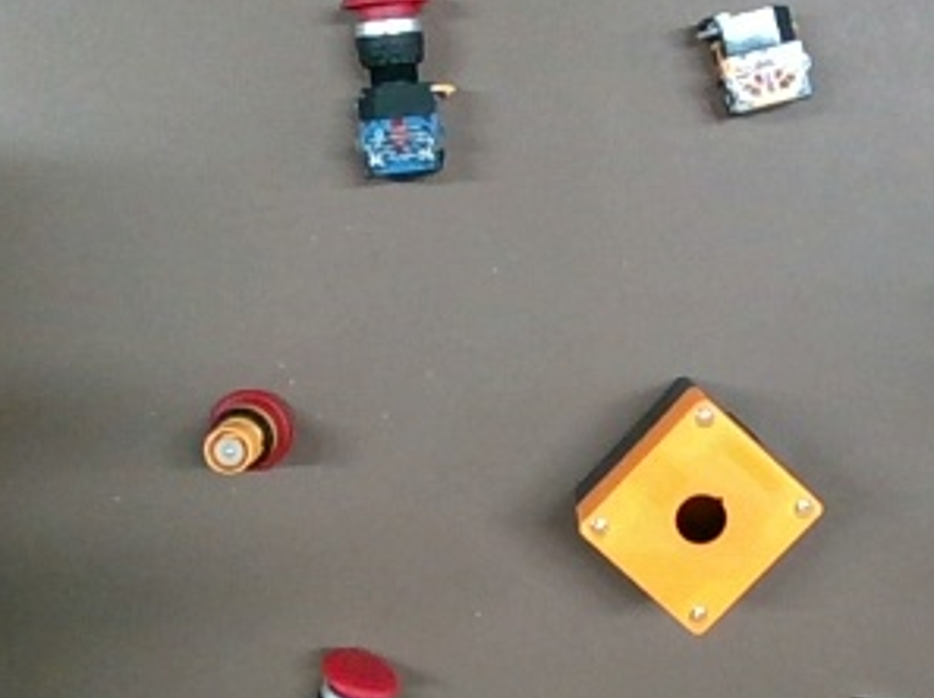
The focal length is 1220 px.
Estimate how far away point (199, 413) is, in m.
0.566
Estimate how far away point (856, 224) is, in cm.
55.3
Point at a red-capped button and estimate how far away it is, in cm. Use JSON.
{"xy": [356, 677], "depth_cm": 56.4}
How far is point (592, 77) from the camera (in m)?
0.542
